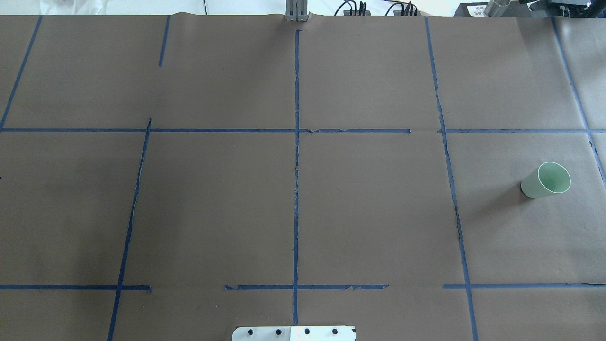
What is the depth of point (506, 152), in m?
0.878
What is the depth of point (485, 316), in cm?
73.6
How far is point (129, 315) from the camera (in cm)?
73.0
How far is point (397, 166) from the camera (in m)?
0.862
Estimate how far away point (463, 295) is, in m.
0.753
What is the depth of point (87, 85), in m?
0.940
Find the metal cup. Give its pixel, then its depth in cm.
(495, 8), 107.5 cm
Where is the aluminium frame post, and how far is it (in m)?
(296, 10), 0.994 m
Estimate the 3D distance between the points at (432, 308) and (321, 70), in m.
0.691
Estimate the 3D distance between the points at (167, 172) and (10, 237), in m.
0.388
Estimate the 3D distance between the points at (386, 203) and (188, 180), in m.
0.507
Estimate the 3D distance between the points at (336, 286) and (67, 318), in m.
0.602
